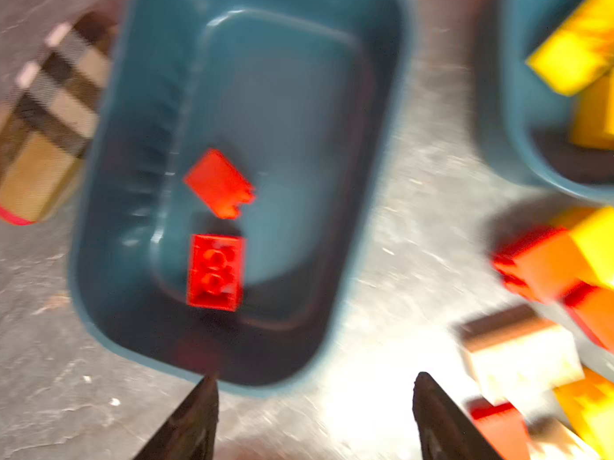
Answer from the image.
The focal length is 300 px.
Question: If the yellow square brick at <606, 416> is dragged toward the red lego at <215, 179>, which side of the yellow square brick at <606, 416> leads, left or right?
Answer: left

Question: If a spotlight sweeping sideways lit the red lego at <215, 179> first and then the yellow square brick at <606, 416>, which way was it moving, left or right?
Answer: right

